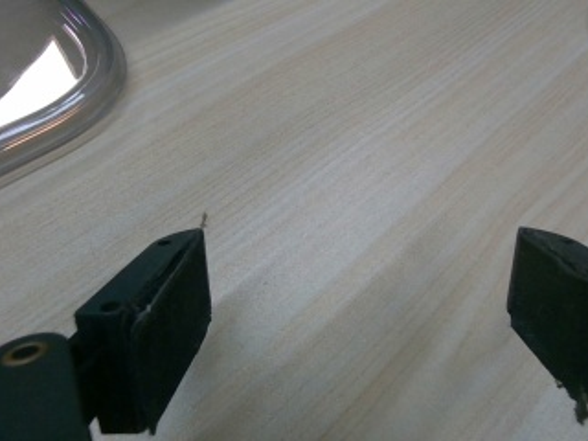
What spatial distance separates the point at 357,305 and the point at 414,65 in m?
0.111

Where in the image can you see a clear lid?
(22, 83)

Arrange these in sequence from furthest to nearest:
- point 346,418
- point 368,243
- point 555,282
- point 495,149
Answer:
point 495,149 > point 368,243 > point 346,418 > point 555,282

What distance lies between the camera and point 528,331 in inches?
3.27

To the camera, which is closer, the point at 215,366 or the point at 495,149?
the point at 215,366

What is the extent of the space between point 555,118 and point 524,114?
14 millimetres

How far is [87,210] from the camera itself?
0.131 metres

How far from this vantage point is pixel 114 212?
5.16 inches

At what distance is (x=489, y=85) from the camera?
166 millimetres

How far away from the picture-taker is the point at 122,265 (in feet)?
0.403

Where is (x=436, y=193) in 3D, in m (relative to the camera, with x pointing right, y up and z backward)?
(0.051, 0.010, -0.139)

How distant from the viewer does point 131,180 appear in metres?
0.136

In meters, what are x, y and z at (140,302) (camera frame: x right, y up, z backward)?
(-0.024, -0.013, -0.066)

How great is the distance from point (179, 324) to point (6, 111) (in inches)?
4.58

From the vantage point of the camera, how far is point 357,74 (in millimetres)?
164

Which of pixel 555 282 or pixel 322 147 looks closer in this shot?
pixel 555 282

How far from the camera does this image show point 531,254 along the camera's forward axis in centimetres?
8.0

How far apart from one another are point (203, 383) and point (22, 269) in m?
0.062
